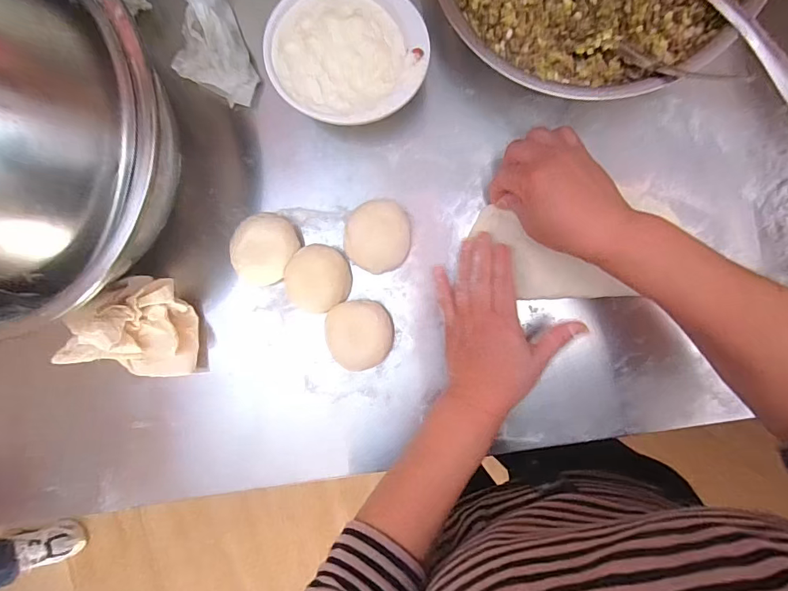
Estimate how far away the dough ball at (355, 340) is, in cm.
42.8
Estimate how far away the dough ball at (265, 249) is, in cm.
43.5
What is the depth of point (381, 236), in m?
0.41
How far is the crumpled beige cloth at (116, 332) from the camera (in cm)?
43.8
